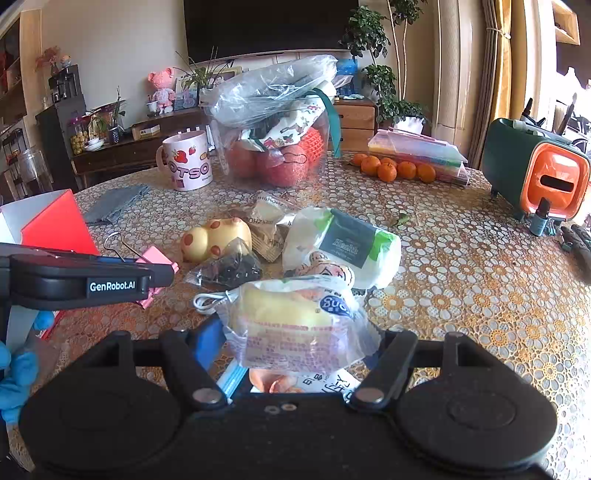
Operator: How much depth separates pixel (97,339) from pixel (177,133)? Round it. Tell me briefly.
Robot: By about 149 centimeters.
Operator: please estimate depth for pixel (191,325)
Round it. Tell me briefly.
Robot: Somewhere near 22 centimeters.
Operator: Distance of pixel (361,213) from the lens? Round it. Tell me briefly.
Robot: The camera is 36 centimeters from pixel (361,213).
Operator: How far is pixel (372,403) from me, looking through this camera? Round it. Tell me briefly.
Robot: Roughly 5 centimeters.
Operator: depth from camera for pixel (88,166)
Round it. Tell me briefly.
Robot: About 184 centimeters from the camera.
